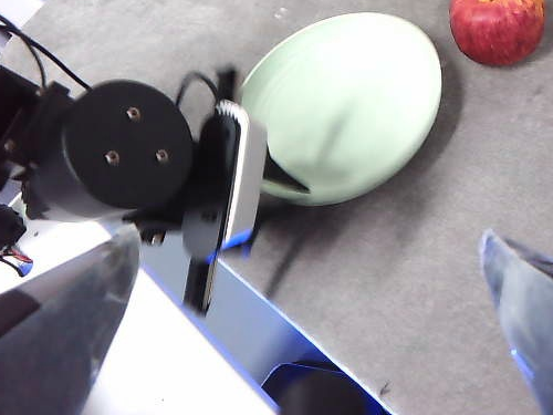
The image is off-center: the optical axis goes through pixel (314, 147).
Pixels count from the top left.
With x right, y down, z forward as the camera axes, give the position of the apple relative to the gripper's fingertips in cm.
13.5, -12.4, 23.6
